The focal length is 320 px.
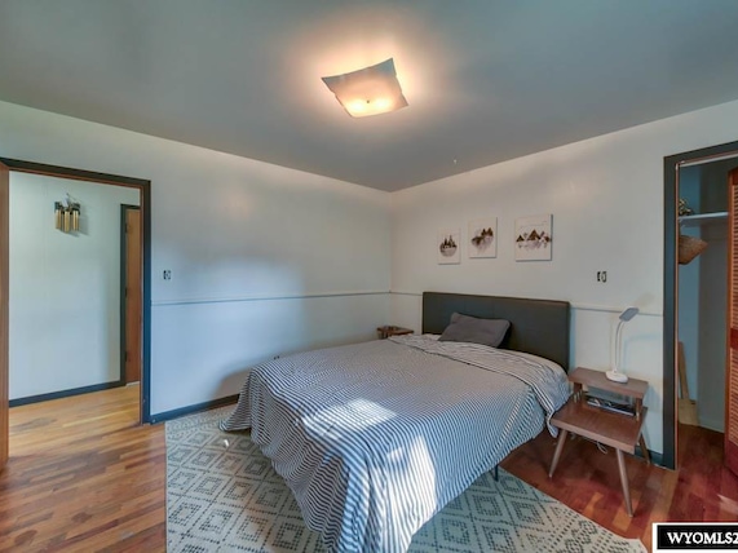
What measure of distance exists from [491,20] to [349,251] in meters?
2.94

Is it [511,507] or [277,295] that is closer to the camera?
[511,507]

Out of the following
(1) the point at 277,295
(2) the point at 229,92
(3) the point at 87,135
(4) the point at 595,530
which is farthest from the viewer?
(1) the point at 277,295

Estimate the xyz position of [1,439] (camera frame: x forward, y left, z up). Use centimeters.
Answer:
(215, 245, -109)

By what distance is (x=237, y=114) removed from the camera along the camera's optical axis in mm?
2294

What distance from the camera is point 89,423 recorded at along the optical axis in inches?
111

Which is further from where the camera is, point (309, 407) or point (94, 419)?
point (94, 419)

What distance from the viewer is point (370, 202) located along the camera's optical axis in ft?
14.2

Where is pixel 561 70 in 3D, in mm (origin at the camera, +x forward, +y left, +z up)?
(1755, -1065, 1138)

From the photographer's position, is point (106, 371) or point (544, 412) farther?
point (106, 371)

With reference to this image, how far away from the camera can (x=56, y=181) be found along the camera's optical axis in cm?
334

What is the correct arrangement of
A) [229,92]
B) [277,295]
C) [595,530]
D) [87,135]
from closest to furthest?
[595,530] → [229,92] → [87,135] → [277,295]

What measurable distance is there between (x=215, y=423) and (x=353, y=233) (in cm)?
256

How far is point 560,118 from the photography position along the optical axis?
2290 millimetres

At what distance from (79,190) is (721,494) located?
19.6 ft

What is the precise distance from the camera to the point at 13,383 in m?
3.17

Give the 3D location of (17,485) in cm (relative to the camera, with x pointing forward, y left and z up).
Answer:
(200, 219, -130)

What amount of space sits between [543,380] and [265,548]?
1975 millimetres

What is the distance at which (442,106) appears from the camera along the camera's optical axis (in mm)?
2151

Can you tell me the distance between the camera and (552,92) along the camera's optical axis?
197 cm

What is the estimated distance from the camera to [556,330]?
8.86ft

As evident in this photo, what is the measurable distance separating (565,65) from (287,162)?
250 centimetres

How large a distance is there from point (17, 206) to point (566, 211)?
5.20m
